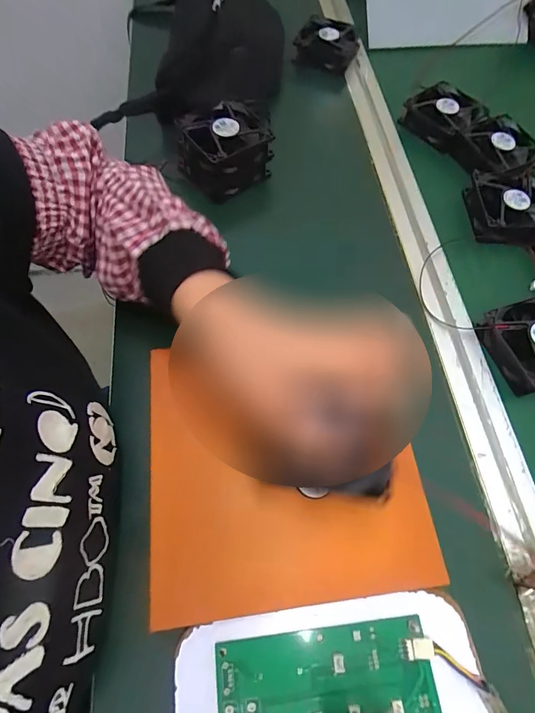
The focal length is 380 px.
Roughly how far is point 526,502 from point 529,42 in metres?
0.687

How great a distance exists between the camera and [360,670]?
0.242 metres

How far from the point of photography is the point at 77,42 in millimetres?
607

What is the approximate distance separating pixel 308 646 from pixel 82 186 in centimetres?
36.4

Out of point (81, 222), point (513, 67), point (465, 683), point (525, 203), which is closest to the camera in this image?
point (465, 683)

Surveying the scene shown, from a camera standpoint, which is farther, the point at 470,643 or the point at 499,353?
the point at 499,353

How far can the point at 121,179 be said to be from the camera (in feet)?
0.974

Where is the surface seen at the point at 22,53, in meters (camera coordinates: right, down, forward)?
(-0.409, -0.505, 0.638)

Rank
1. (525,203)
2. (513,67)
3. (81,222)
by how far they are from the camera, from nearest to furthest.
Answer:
(81,222) → (525,203) → (513,67)

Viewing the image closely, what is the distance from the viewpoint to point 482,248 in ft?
1.426

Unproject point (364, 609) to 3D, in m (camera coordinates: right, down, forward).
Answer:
(0.065, 0.170, 0.257)

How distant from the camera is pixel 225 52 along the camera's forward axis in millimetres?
531

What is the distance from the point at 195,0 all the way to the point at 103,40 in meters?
0.155

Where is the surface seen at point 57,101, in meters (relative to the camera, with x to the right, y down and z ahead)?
(-0.356, -0.434, 0.650)

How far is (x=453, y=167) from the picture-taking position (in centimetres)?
49.1

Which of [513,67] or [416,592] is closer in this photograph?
[416,592]

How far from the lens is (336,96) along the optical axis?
0.538 metres

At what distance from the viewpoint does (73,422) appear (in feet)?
0.804

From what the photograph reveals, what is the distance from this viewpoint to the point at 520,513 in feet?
0.988

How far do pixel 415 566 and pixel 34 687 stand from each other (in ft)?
0.755

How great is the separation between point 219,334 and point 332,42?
20.73 inches

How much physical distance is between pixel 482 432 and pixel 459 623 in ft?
0.480
